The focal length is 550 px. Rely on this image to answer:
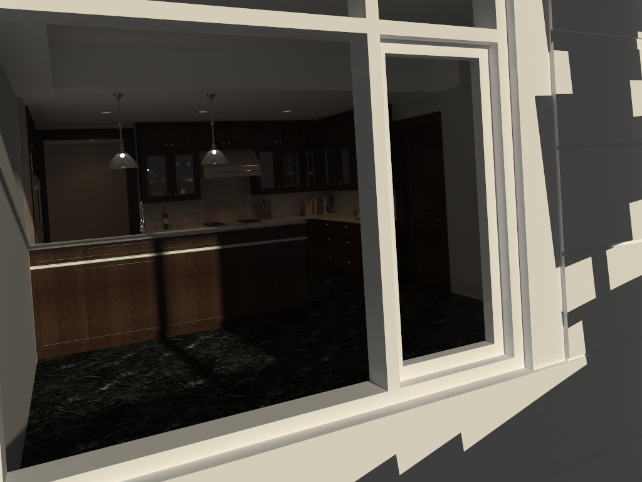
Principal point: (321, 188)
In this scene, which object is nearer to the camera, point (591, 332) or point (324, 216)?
point (591, 332)

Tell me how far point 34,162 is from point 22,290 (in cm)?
364

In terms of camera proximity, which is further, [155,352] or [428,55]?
[155,352]

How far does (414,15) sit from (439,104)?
2.24 m

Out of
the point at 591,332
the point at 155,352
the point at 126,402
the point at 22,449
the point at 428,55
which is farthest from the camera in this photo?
the point at 155,352

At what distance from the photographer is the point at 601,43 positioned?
2.94 m

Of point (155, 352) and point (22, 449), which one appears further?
point (155, 352)

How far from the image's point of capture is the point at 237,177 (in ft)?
31.1

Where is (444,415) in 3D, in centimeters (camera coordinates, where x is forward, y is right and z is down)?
(243, 54, 99)

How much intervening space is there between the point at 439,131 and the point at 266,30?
520 centimetres

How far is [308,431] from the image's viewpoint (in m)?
2.20

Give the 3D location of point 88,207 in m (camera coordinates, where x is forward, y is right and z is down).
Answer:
(11.75, -4.95, 0.40)

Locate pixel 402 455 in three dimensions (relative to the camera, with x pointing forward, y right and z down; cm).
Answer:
(232, 34, 112)

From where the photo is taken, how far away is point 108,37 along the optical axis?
5.13 metres

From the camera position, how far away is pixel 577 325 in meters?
2.82

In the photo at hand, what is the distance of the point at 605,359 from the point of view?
2.92 meters

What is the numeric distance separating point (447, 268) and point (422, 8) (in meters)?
3.56

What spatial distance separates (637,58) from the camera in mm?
3063

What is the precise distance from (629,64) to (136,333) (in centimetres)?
491

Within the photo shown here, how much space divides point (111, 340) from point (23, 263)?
147cm

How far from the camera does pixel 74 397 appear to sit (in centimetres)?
429

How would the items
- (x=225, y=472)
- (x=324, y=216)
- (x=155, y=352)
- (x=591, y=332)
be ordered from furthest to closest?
(x=324, y=216), (x=155, y=352), (x=591, y=332), (x=225, y=472)

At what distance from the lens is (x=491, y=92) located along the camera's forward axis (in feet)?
8.98
